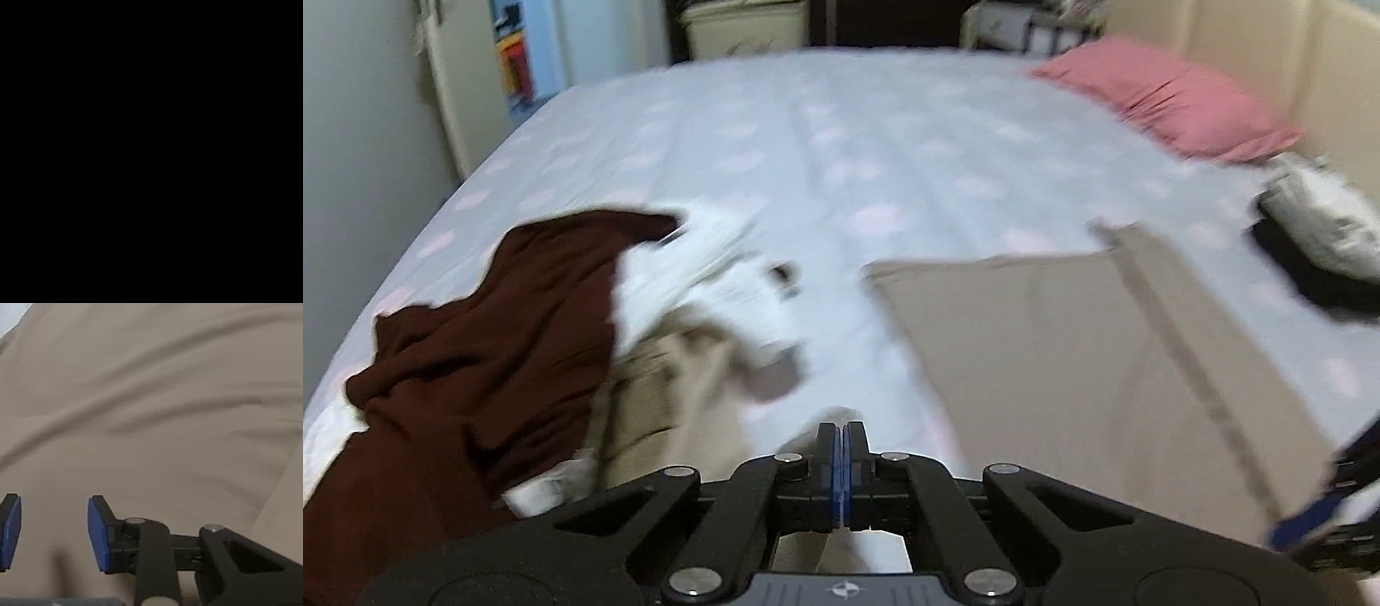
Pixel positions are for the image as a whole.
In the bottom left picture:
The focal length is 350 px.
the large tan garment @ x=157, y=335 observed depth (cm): 24.2
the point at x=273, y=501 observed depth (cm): 19.9
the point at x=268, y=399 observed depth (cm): 21.9
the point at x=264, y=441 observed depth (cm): 21.1
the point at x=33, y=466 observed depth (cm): 22.0
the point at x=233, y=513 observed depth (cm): 20.0
